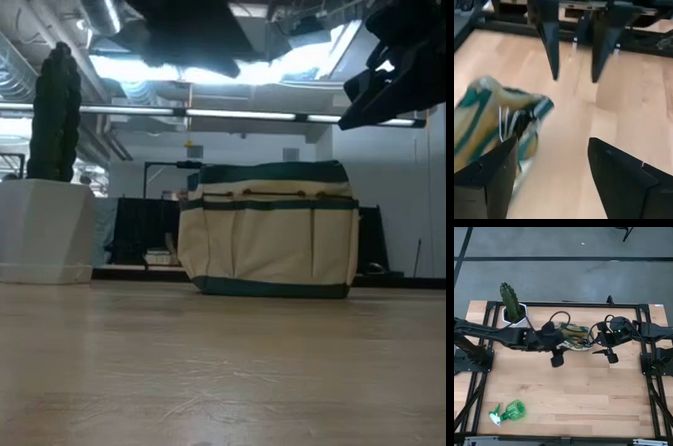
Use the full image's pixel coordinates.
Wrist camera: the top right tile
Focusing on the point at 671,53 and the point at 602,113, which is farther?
the point at 671,53

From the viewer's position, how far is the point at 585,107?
0.419m

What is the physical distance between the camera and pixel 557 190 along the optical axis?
0.314 meters

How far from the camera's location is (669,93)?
45.6 centimetres

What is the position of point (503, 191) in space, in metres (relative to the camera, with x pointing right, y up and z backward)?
(-0.023, -0.032, -0.073)

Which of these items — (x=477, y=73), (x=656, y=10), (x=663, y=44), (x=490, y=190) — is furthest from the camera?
(x=663, y=44)

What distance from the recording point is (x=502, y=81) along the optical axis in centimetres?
44.5

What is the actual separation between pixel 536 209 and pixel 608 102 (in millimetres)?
252

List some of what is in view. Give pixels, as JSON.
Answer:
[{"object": "bag", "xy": [477, 131]}]

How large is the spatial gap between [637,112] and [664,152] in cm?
8.9

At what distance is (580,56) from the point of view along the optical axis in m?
0.516

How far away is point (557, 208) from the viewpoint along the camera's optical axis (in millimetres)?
299

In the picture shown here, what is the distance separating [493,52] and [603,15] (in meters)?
0.374

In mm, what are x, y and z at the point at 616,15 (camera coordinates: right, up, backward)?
(52, 94, -207)

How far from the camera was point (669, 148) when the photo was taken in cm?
37.8

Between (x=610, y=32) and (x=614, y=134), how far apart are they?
0.222 meters

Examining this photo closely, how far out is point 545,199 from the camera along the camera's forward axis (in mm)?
304

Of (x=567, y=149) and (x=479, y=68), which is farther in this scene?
(x=479, y=68)
